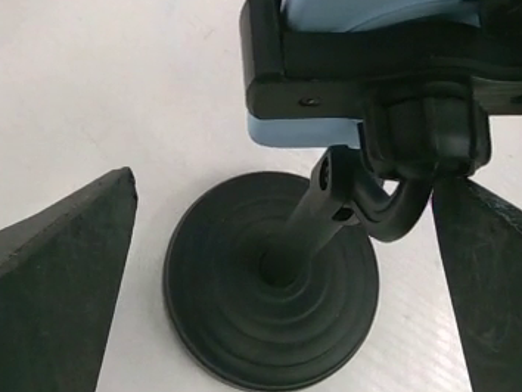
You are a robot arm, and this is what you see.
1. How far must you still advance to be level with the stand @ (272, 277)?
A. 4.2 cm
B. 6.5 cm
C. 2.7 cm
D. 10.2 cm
A
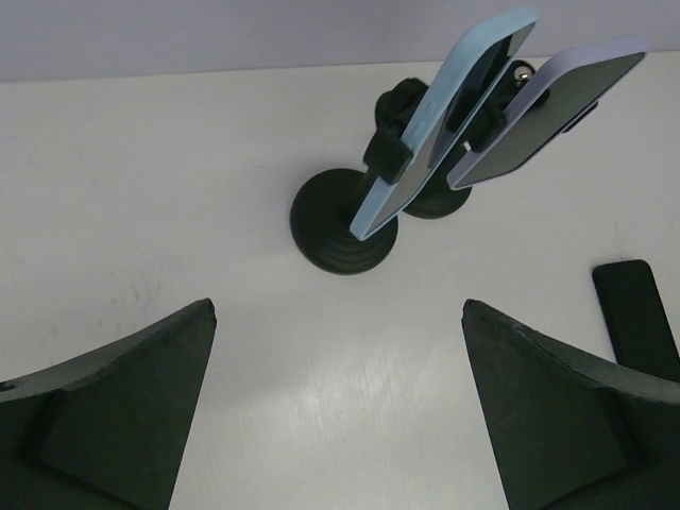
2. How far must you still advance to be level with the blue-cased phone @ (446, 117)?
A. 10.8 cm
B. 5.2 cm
A
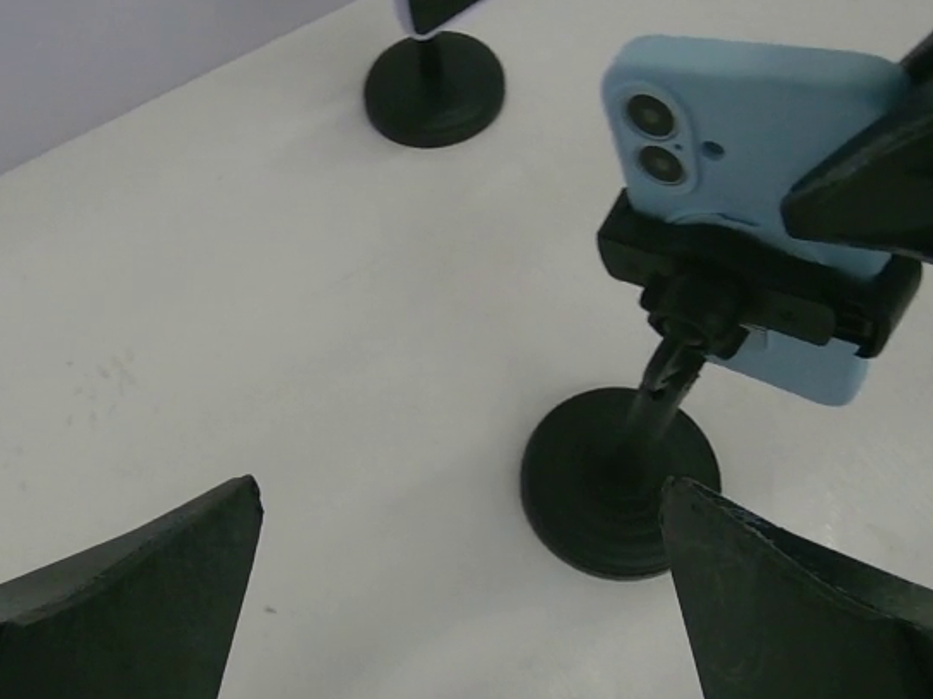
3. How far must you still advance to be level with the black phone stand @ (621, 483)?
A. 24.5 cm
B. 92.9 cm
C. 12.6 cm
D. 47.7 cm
C
